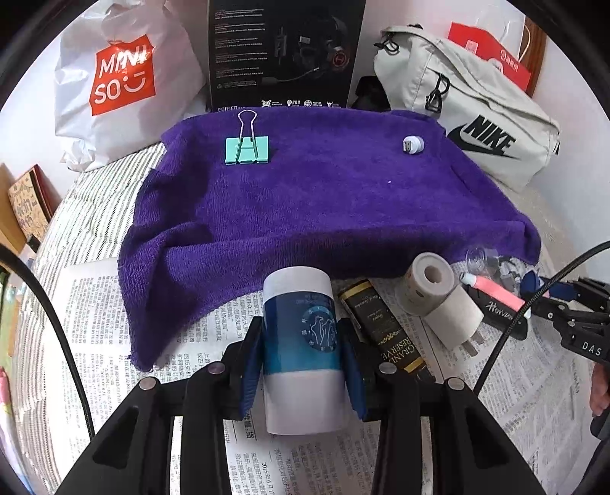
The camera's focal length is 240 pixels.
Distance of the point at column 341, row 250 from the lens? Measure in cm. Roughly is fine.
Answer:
12 cm
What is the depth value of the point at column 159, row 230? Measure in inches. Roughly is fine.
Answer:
5 in
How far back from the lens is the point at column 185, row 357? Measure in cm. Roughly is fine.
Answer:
11 cm
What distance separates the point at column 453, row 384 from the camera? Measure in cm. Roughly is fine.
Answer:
6 cm
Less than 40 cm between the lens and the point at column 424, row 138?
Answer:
Yes
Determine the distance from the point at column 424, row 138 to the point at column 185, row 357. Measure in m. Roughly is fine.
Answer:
0.36 m
